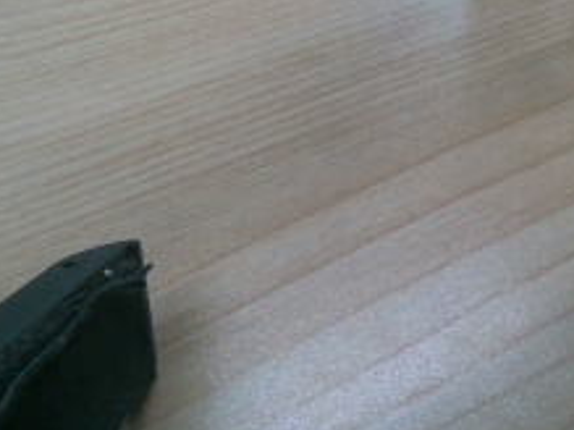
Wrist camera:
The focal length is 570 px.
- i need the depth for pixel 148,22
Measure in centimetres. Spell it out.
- fourteen centimetres
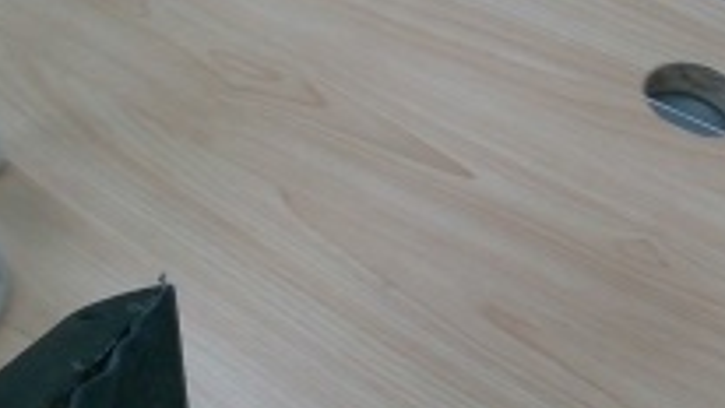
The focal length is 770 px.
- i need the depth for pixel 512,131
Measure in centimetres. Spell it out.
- thirty-two centimetres
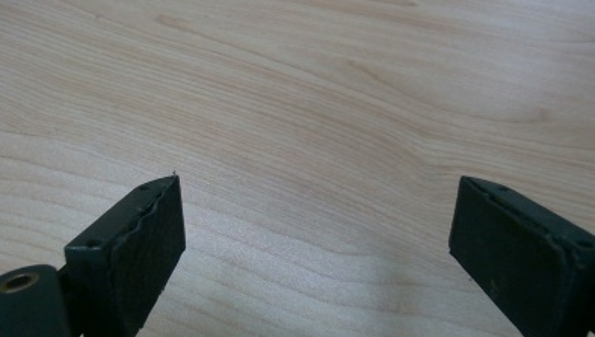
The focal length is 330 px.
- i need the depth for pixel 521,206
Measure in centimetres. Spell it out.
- seven centimetres
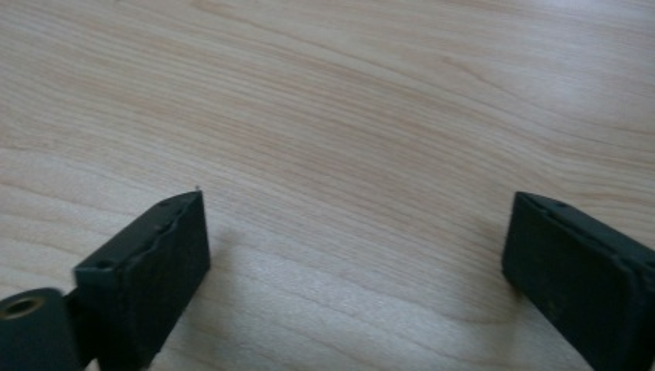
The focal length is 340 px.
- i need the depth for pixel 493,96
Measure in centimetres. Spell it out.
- thirteen centimetres
